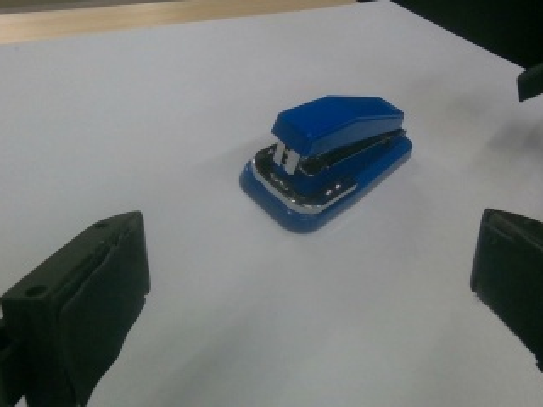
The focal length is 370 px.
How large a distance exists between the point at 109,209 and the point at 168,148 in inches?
2.29

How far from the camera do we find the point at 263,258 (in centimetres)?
18.8

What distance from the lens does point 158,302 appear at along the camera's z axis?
160 mm

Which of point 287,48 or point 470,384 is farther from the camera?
point 287,48

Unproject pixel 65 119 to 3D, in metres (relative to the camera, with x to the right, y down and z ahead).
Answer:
(-0.126, -0.052, 0.225)

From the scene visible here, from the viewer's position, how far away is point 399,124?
25.3cm

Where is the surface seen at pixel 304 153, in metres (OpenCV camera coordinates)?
(0.016, -0.025, 0.183)

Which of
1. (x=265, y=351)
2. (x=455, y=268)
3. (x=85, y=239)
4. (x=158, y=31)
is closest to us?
(x=85, y=239)

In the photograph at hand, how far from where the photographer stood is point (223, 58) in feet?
1.04

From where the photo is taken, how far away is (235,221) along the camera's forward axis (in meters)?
0.20

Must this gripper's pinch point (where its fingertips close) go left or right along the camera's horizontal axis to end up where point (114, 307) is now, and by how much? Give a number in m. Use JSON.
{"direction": "left", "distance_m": 0.043}

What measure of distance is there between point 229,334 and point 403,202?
0.14m

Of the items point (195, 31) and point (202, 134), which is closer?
point (202, 134)

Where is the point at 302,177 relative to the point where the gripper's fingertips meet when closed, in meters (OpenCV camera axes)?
(0.007, -0.022, 0.092)

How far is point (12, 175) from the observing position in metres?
0.19

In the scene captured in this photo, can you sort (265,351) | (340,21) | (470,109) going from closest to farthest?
1. (265,351)
2. (470,109)
3. (340,21)

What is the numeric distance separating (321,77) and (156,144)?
17.8cm

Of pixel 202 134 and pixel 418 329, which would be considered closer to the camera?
pixel 418 329

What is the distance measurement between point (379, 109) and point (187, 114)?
128mm

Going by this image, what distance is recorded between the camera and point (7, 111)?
0.22 m

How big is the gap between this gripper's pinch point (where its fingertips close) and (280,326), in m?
0.07

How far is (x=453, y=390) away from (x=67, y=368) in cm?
16.2

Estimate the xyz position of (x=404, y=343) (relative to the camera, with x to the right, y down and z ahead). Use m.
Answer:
(0.063, 0.066, 0.172)

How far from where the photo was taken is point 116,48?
0.29 meters

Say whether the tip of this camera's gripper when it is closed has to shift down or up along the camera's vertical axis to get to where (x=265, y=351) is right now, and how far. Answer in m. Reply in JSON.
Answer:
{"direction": "down", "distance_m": 0.055}

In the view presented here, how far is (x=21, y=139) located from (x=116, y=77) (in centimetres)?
8.6

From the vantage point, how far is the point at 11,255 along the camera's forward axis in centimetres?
16.0
